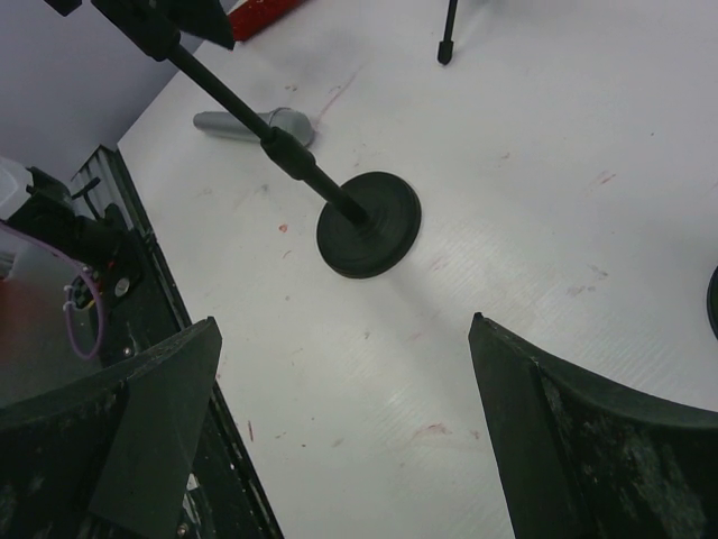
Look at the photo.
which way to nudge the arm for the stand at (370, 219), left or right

right

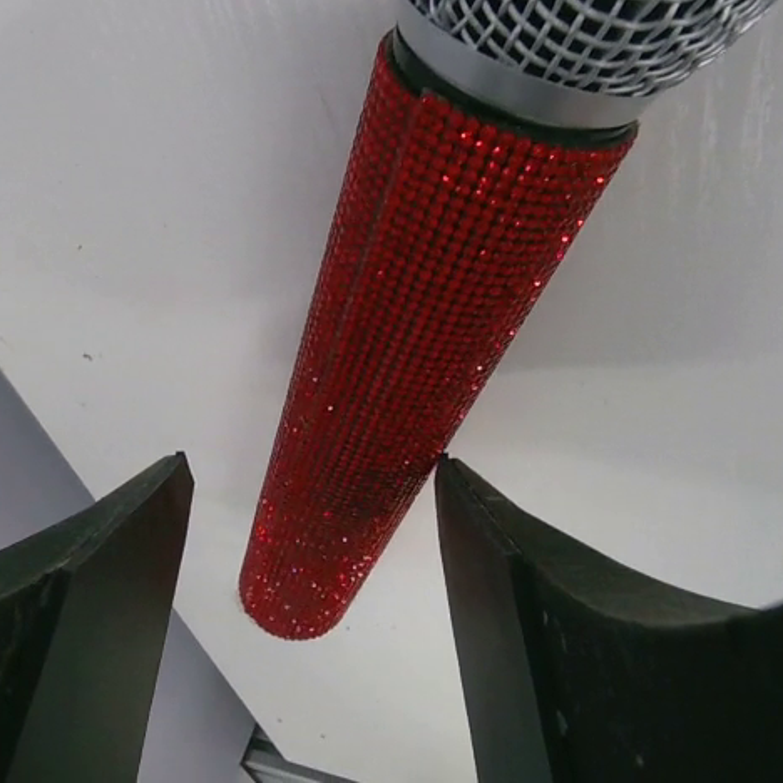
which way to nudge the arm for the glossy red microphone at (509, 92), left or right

right

